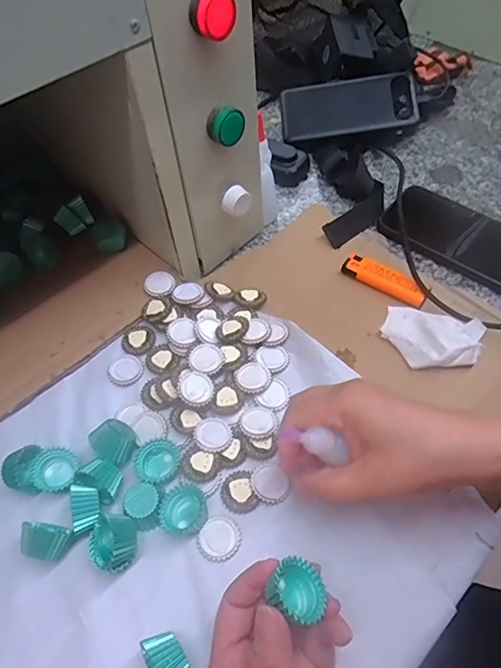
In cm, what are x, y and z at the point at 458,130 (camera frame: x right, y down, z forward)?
(25.9, -25.4, 60.4)

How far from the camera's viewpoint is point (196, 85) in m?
0.34

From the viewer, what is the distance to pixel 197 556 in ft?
1.05

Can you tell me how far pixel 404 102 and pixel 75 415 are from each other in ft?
1.60

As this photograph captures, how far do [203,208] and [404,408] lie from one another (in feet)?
0.81

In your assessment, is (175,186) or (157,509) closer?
(157,509)

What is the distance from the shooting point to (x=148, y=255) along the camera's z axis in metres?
0.47

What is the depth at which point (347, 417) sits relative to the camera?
11.01 inches

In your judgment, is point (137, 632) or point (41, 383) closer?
point (137, 632)

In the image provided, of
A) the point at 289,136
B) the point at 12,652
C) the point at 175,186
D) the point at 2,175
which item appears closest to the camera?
the point at 12,652

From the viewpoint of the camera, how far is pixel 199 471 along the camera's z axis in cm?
34.2

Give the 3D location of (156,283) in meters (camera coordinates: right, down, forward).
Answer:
(-0.086, -0.046, 0.441)

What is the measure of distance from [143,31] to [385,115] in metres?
0.36

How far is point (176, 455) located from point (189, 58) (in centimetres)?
27.5

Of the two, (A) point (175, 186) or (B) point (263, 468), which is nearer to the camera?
(B) point (263, 468)

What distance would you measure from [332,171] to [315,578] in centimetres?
41.9

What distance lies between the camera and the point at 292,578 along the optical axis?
0.27 metres

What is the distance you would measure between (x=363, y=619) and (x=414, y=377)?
0.585 feet

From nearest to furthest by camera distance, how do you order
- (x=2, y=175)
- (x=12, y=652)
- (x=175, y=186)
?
(x=12, y=652) < (x=175, y=186) < (x=2, y=175)

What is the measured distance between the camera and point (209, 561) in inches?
12.48

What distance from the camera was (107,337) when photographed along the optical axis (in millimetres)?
418

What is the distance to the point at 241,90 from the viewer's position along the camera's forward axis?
0.37 metres

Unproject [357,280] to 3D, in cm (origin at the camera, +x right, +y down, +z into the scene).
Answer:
(10.0, -5.0, 45.2)
